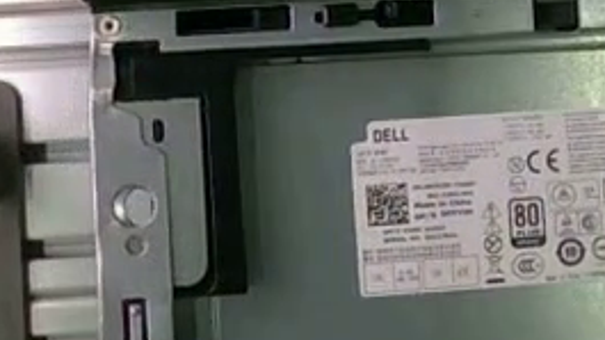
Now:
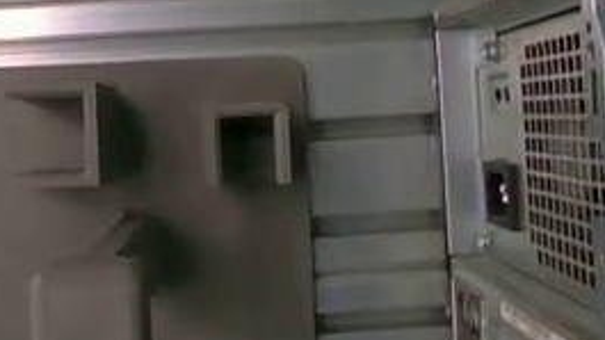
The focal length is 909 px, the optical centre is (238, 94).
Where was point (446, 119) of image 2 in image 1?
hidden
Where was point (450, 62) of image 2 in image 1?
hidden
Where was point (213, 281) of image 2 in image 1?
out of view
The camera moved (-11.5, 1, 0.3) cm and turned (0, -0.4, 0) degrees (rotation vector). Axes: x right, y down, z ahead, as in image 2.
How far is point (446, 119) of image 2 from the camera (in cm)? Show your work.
Same point in image 1: hidden, so can't triangulate
Depth by eye ≈ 36.4 cm
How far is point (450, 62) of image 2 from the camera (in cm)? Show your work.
Same point in image 1: hidden, so can't triangulate
Depth by eye ≈ 36.5 cm
